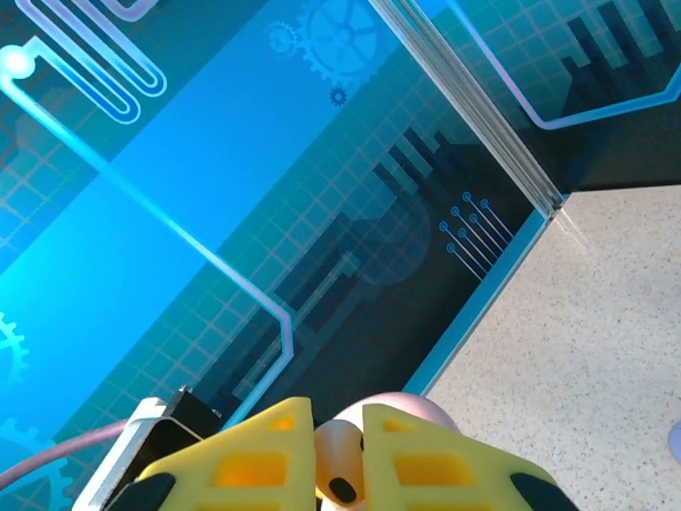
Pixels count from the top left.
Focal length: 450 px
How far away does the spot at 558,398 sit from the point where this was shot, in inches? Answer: 22.3 in
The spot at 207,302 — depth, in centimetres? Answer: 67.9 cm
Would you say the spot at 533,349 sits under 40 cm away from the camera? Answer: no
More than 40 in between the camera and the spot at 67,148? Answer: no
